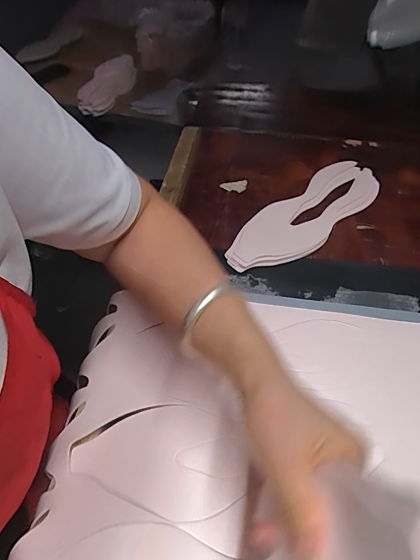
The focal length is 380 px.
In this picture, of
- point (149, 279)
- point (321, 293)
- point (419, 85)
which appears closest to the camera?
point (149, 279)

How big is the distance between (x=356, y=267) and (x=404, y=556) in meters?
0.395

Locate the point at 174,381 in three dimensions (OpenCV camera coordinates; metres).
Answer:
(-0.037, 0.107, 0.401)

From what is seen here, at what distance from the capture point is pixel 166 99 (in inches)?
43.71

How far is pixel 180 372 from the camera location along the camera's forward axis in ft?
1.326

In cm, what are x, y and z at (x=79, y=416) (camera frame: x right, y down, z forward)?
(-13.3, 13.9, 38.8)

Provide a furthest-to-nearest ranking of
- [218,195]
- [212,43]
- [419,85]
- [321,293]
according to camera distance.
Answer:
[212,43] → [419,85] → [218,195] → [321,293]

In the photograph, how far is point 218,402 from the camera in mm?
387

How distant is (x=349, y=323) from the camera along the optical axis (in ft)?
1.436

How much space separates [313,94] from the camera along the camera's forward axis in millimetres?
811

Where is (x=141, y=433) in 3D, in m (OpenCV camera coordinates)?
(-0.067, 0.150, 0.374)

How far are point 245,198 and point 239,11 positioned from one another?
86.8 cm

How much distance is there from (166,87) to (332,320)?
99.8cm

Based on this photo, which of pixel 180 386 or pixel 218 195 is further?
pixel 218 195

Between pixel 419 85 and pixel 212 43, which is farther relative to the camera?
pixel 212 43

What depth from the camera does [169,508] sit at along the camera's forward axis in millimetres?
331

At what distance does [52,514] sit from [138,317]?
203 millimetres

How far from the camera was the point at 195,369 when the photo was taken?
0.403 meters

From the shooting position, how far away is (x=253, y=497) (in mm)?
338

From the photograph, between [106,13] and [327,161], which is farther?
[106,13]

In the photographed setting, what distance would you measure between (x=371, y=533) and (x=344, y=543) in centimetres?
1.8

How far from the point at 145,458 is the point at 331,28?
1.091m

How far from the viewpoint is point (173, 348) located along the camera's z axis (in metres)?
0.419
